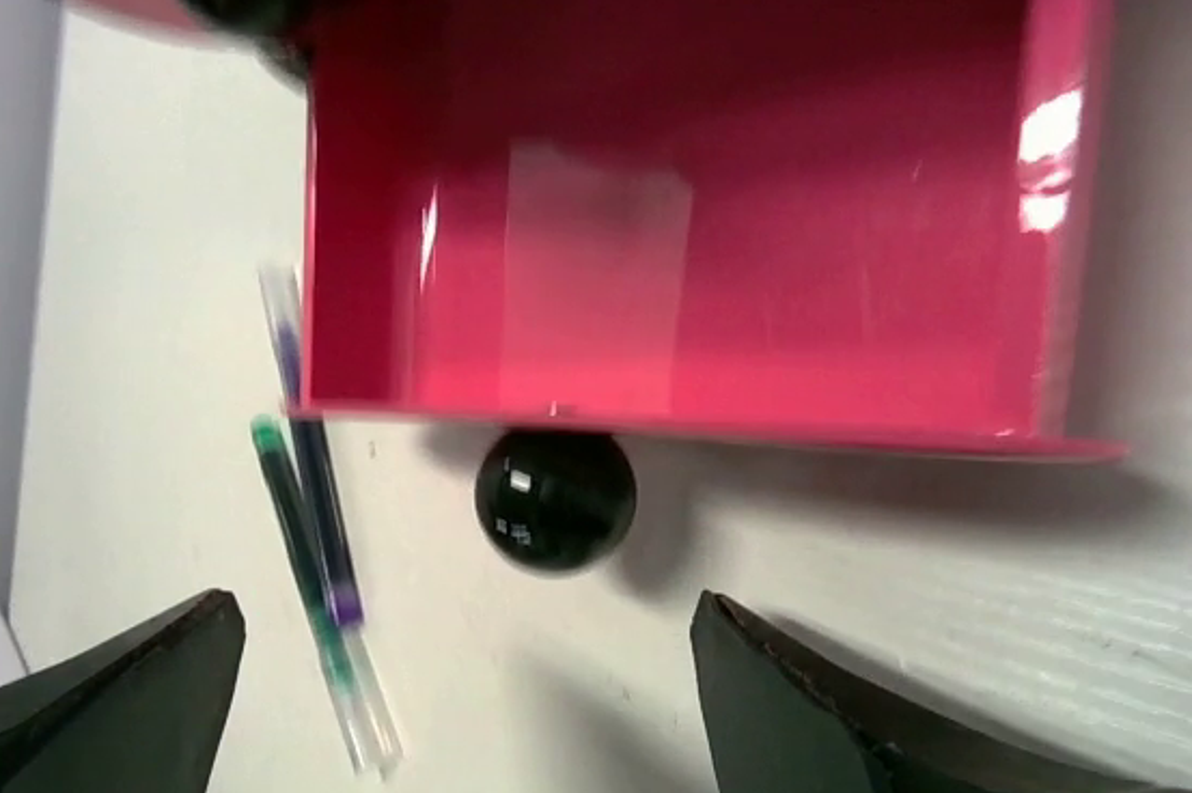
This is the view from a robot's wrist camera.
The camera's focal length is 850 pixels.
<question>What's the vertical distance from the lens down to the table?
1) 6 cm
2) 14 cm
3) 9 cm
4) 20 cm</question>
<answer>2</answer>
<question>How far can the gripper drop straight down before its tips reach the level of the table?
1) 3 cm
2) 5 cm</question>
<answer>2</answer>
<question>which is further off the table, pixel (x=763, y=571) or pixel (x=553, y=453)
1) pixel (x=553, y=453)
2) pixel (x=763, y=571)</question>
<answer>1</answer>
